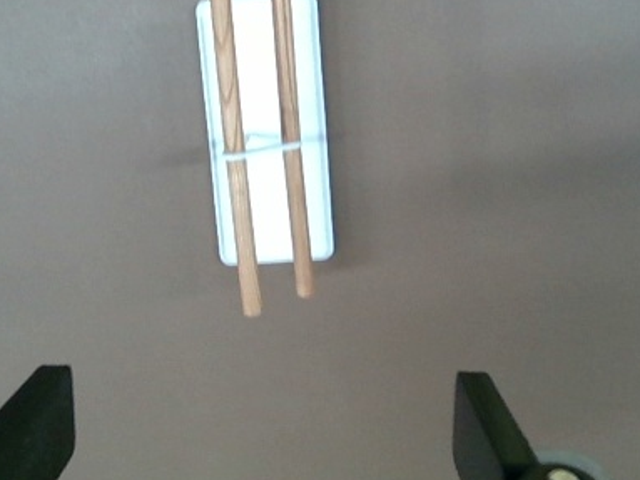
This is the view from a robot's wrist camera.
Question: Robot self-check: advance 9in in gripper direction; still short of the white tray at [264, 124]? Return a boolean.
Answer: true

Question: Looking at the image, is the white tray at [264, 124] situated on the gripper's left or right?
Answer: left

